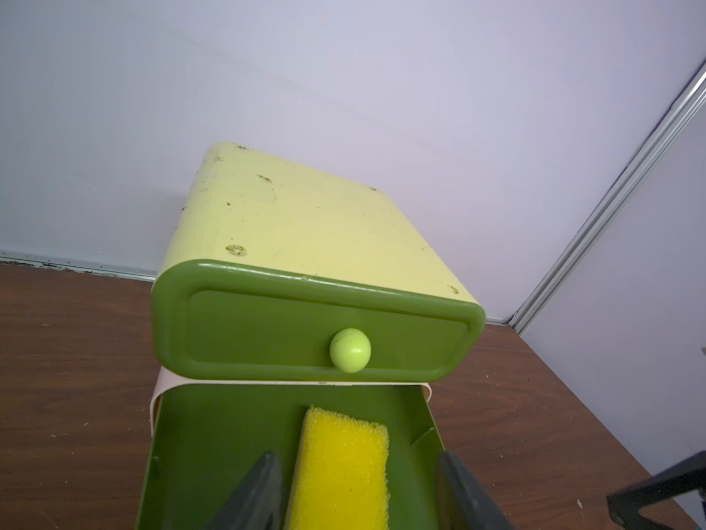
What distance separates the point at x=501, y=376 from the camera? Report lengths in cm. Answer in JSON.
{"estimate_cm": 54.7}
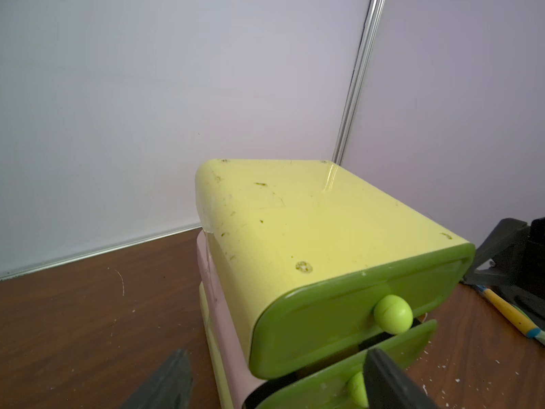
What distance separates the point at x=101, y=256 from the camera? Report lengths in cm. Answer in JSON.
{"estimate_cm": 44.2}
